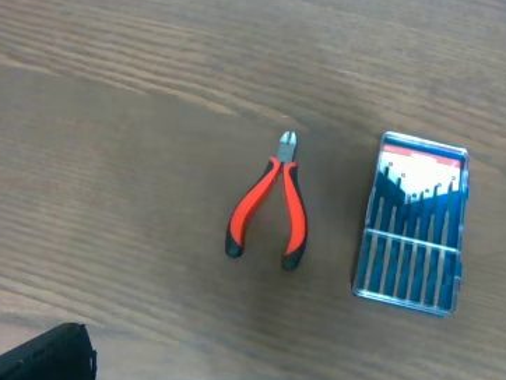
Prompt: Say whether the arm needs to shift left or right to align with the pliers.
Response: Left.

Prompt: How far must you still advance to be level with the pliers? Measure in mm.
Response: 251mm.

